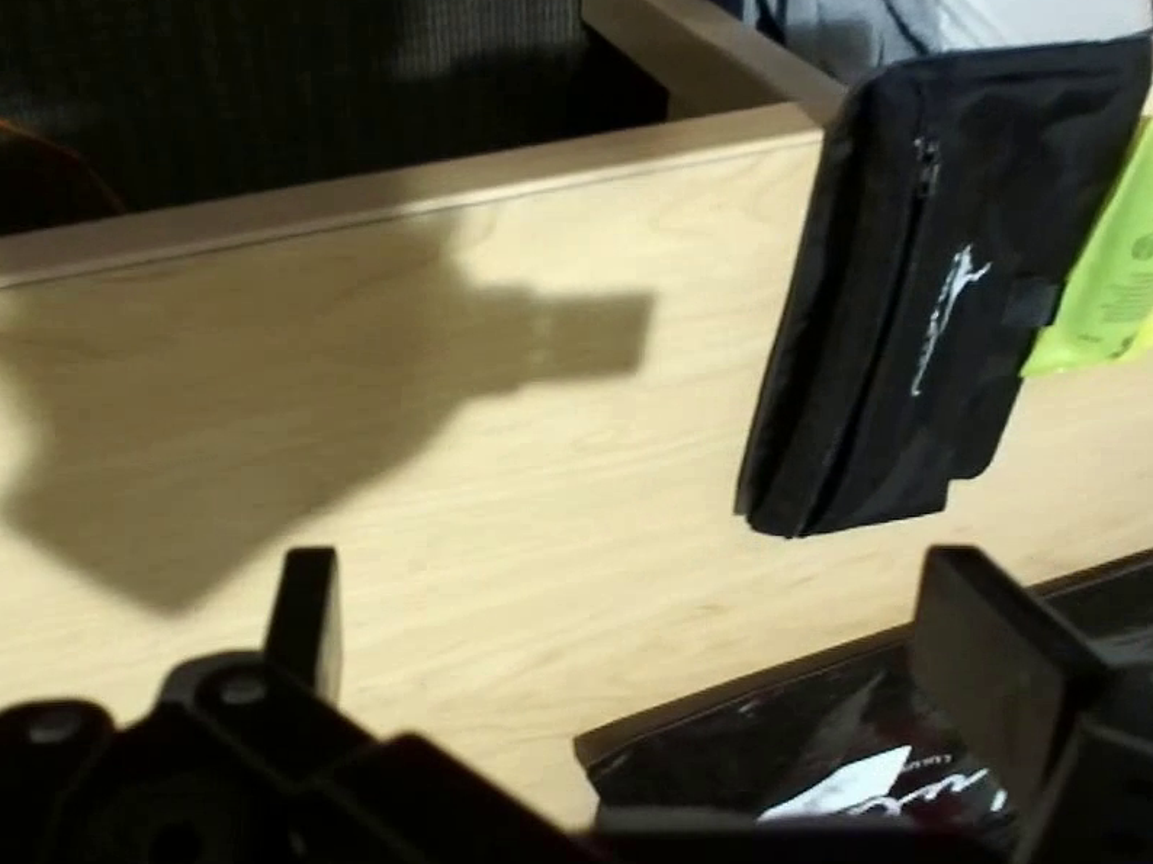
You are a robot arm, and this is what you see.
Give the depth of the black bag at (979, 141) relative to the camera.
I'd estimate 0.313 meters.

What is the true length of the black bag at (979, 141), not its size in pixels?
My estimate is 0.165 meters.

